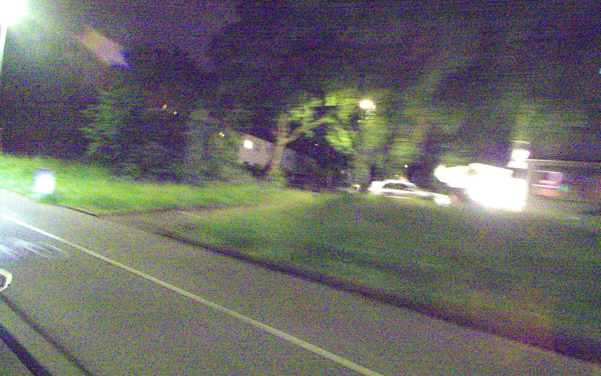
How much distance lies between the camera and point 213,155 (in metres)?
16.8

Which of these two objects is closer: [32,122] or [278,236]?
[278,236]

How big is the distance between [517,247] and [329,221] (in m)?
3.93

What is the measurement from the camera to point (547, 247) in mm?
5449

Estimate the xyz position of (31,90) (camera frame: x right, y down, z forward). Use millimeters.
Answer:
(-30110, -11357, 34414)

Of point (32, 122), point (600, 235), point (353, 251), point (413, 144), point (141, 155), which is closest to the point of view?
point (353, 251)

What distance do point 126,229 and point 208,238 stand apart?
2.39 metres

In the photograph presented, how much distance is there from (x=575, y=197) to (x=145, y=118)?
71.4 ft

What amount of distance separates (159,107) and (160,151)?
2.10 meters

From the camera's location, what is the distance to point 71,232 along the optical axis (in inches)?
254

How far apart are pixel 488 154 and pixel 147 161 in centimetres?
1416

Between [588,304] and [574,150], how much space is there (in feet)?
50.8

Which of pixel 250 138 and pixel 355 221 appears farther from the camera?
pixel 250 138

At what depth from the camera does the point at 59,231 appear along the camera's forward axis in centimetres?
632

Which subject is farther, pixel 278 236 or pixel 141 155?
pixel 141 155

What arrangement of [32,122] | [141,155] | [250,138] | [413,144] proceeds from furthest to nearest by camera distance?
[250,138]
[32,122]
[141,155]
[413,144]

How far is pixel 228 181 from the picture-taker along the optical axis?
1732 centimetres

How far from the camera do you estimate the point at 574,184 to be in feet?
50.9

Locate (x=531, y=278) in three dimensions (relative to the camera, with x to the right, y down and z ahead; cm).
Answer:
(362, 124, 488)

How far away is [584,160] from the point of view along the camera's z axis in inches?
601

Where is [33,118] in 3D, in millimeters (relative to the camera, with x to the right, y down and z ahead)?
(-27709, -7710, 31903)

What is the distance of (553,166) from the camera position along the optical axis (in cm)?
1598

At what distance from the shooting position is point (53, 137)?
27.1m
